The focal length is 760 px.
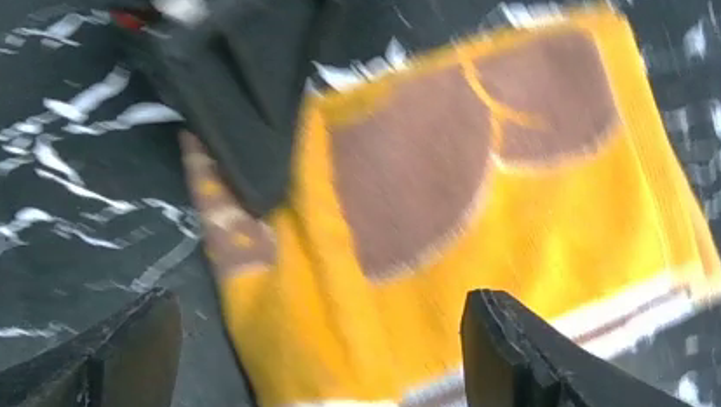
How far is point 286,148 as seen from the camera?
27.6 centimetres

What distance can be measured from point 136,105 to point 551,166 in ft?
0.552

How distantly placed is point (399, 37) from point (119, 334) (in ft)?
0.793

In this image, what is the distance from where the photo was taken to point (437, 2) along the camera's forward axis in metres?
0.336

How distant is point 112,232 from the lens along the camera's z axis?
0.944 feet

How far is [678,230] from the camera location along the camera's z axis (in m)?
0.309

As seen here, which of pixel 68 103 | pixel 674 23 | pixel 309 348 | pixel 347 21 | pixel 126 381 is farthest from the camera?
pixel 674 23

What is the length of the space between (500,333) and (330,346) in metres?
0.161

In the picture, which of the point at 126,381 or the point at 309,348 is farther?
the point at 309,348

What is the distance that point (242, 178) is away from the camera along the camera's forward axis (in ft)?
0.887

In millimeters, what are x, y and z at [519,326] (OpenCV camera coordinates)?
(25, 19, 116)

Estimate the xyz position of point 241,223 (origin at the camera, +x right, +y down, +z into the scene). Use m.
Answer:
(-0.044, 0.008, 0.280)

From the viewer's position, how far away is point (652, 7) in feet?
1.167

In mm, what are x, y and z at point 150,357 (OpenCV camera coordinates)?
(-34, 25, 123)

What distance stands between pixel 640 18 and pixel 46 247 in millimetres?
278

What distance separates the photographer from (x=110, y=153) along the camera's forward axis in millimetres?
295

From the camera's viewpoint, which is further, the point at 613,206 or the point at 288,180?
the point at 613,206

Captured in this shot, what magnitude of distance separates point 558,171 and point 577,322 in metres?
0.061

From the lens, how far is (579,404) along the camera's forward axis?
8.5cm

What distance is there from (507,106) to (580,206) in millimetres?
50

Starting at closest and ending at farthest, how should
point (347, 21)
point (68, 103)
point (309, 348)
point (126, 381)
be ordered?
1. point (126, 381)
2. point (309, 348)
3. point (68, 103)
4. point (347, 21)

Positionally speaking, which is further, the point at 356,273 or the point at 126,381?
the point at 356,273

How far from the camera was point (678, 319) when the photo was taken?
1.047 ft
